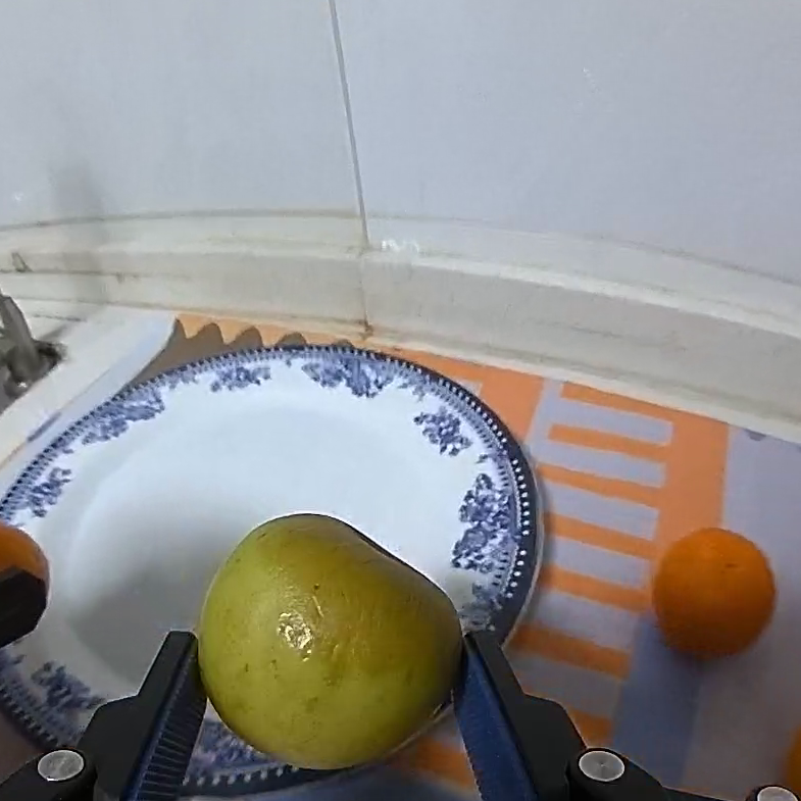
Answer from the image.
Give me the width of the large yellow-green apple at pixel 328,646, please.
Approx. 0.045 meters
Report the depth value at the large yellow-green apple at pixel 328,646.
Approx. 0.096 meters
